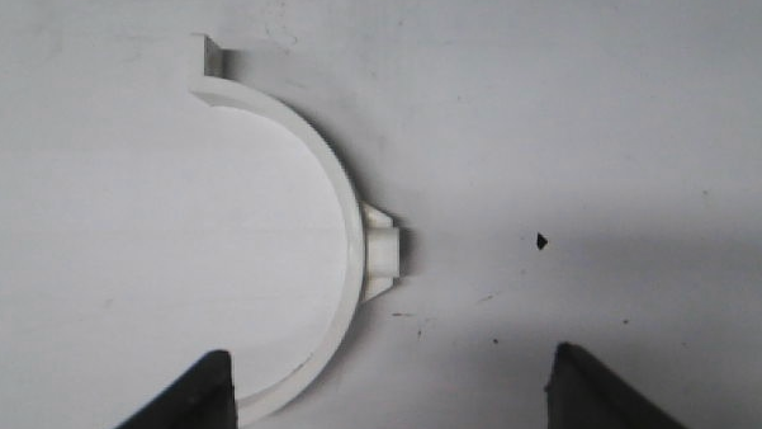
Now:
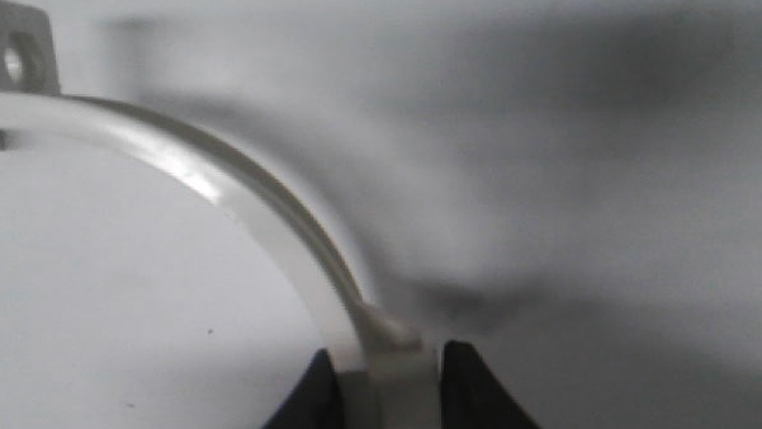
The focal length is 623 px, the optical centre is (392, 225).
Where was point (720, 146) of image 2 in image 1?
[48, 114]
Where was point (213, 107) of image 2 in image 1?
out of view
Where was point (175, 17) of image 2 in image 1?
out of view
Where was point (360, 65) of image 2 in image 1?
out of view
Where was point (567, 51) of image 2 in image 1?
out of view
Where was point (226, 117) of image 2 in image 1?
out of view
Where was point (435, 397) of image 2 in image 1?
on the gripper
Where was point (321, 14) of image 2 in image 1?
out of view
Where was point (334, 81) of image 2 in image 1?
out of view
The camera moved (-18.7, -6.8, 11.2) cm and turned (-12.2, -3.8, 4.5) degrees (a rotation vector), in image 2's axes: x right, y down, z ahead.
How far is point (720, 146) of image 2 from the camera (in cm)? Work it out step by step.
Same point in image 1: (48, 114)
Lens distortion: small
Corrected for the turn = (48, 114) rotated by (12.2, 3.8, -4.5) degrees = (69, 4)
Disparity in x = 69 - 720 = -651 px
Pixels from centre = 69 - 392 = -323 px
Depth = (focal length × move right - pixels from centre × move ahead) / disparity = (623 × (-18.7) - (-323) × 11.2) / (-651) = (-11650.1 - (-3617.6)) / (-651) = -8032.5 / (-651) = 12.3 cm
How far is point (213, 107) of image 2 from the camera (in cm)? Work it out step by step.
Same point in image 1: out of view, so can't triangulate
Depth ≈ 13.2 cm
